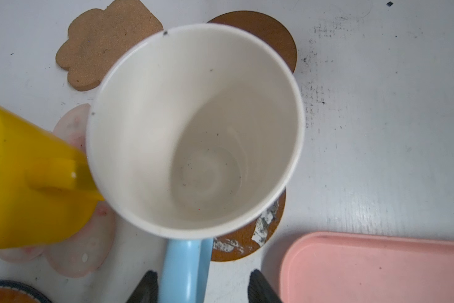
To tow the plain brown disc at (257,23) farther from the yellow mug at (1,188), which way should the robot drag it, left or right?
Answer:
Right.
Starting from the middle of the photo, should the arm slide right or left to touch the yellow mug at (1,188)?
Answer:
Left.
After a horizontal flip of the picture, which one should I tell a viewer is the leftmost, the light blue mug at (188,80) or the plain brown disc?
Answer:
The plain brown disc.
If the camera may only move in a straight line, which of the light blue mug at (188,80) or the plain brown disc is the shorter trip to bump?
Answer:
The light blue mug.
